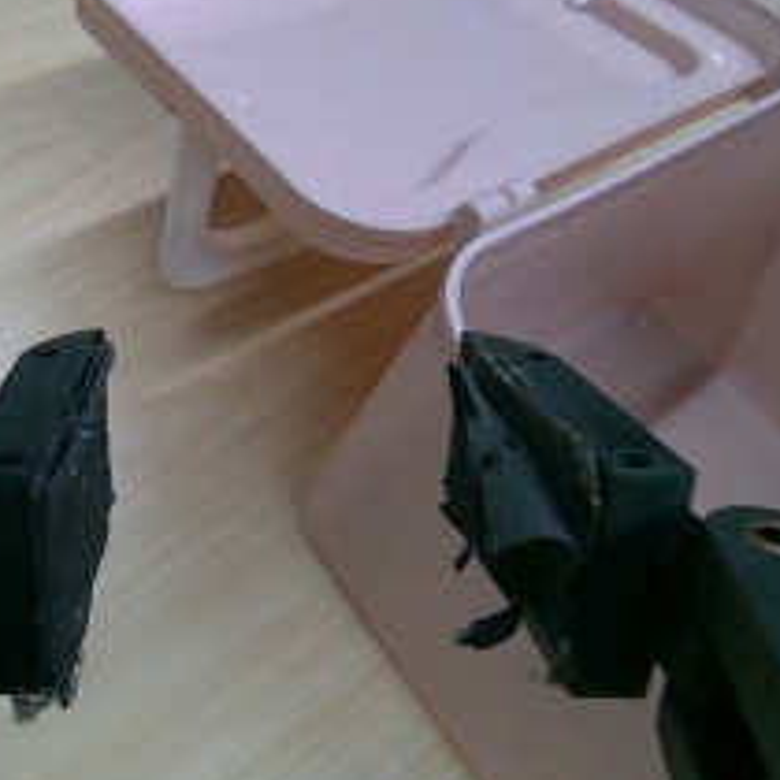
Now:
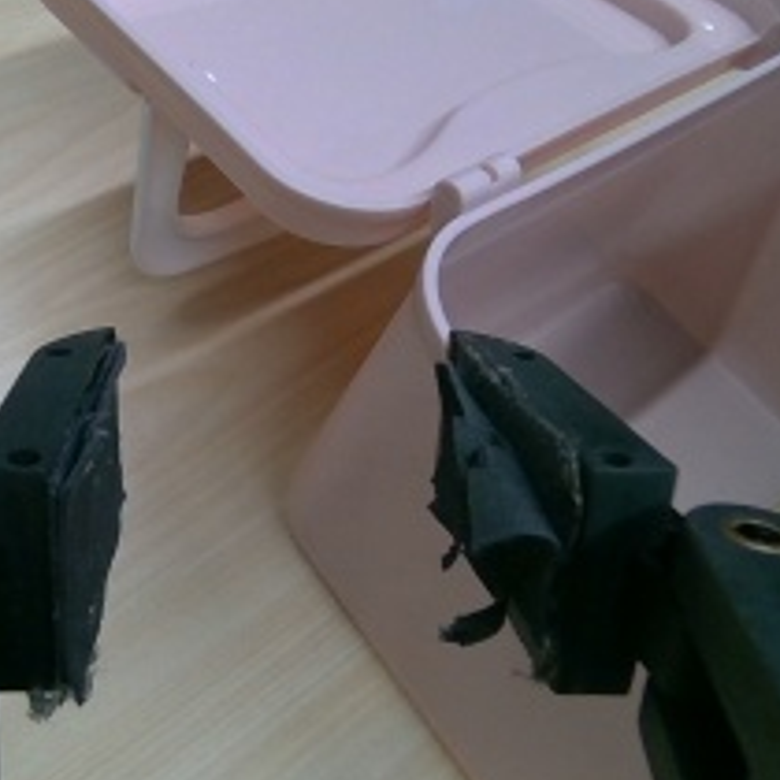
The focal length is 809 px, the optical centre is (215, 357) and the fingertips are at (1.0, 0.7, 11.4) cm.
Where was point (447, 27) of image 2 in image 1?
[467, 56]
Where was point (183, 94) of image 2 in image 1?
[216, 114]
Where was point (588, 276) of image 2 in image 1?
[601, 296]
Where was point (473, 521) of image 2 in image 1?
[489, 524]
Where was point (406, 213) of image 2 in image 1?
[428, 233]
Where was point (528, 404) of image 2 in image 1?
[543, 406]
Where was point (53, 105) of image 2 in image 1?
[86, 122]
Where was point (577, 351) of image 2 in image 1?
[591, 363]
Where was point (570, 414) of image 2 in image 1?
[586, 416]
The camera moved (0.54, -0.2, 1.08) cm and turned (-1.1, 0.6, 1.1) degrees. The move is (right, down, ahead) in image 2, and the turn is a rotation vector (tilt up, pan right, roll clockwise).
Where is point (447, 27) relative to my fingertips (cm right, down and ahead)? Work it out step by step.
In image 1: (467, 56)
Lens distortion: small
With the camera's turn undone = (467, 56) rotated by (1.1, -0.6, -1.1) degrees = (454, 34)
Parallax in x = 454 - 447 = 7 px, too small to triangulate
Estimated depth ≈ 26.7 cm
Right of the camera = (x - centre x) × depth / focal length = (447 - 215) × 26.7 / 809 = 7.7 cm
Down from the camera = (y - centre y) × depth / focal length = (27 - 357) × 26.7 / 809 = -10.9 cm
From the fingertips = (right, down, depth) - fingertips = (7.7, -10.9, 26.7) - (1.0, 0.7, 11.4) = (6.7, -11.6, 15.3) cm
If I closed now, would that point be between the fingertips? no
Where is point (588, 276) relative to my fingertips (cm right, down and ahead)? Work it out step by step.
In image 1: (601, 296)
Lens distortion: small
With the camera's turn undone = (601, 296) rotated by (1.1, -0.6, -1.1) degrees = (590, 273)
Parallax in y = 273 - 276 = -3 px, too small to triangulate
Estimated depth ≈ 33.0 cm
Right of the camera = (x - centre x) × depth / focal length = (588 - 215) × 33.0 / 809 = 15.2 cm
Down from the camera = (y - centre y) × depth / focal length = (276 - 357) × 33.0 / 809 = -3.3 cm
From the fingertips = (right, down, depth) - fingertips = (15.2, -3.3, 33.0) - (1.0, 0.7, 11.4) = (14.2, -4.0, 21.6) cm
If I closed now, would that point be between the fingertips? no
